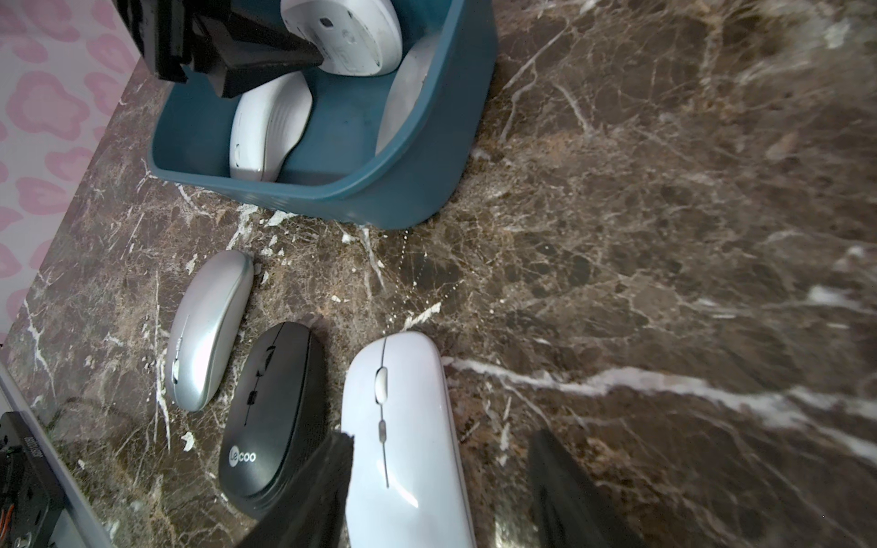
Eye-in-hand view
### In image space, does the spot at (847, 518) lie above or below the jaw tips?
below

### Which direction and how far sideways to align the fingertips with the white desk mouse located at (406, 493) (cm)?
left 1.2cm

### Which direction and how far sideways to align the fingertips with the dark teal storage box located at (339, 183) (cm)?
left 4.0cm

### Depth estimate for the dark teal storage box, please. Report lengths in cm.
approximately 12.5cm

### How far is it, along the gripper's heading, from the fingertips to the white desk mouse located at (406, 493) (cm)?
approximately 1.2cm

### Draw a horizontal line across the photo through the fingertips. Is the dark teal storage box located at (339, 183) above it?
yes

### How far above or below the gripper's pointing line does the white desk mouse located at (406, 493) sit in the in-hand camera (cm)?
down 4.1cm

